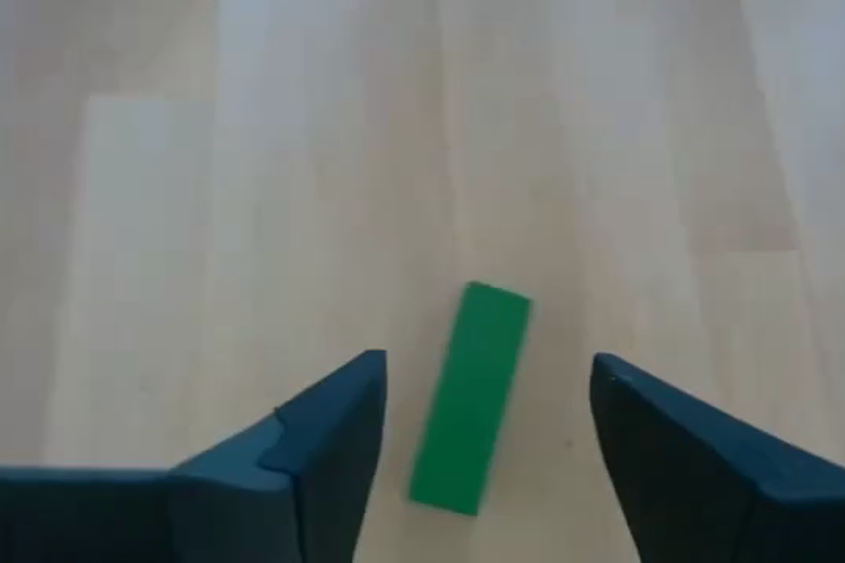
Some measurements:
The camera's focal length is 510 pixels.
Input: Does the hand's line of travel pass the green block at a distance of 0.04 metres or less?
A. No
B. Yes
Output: A.
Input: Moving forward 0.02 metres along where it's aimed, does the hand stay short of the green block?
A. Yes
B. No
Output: A.
